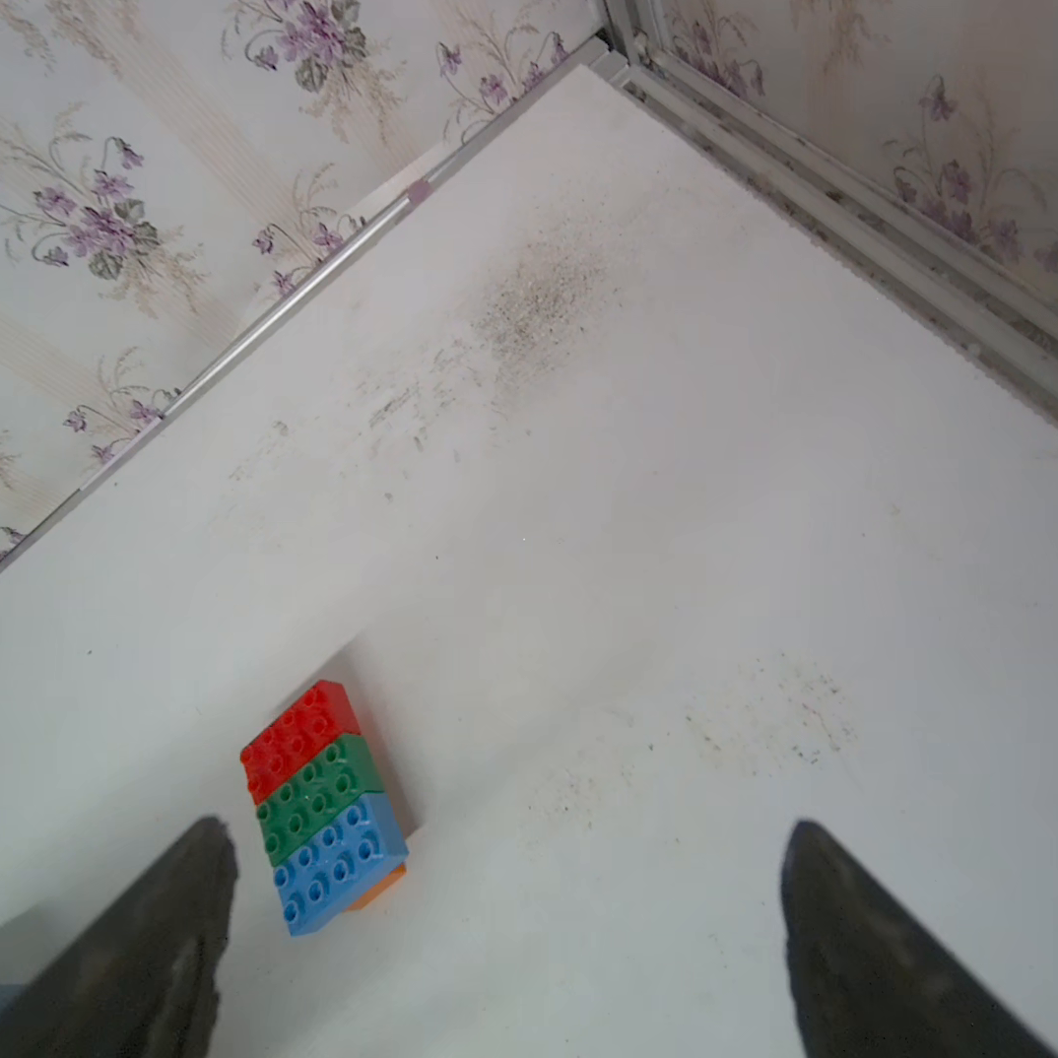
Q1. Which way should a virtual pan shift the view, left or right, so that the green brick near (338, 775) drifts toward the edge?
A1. Right.

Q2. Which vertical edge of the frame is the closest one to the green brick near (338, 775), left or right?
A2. Left.

